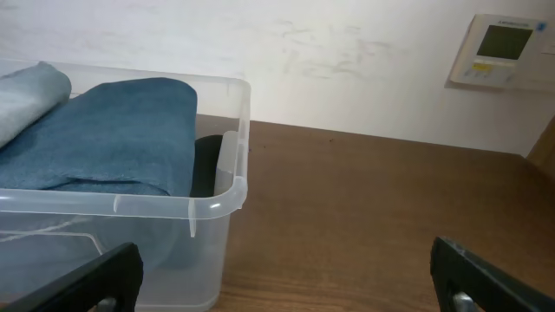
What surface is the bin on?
A brown wooden surface
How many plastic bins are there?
There is one plastic bin.
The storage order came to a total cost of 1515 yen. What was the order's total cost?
1515 yen
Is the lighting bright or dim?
Fairly dim
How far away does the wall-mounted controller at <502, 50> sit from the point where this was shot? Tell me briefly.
50.4 centimeters, roughly.
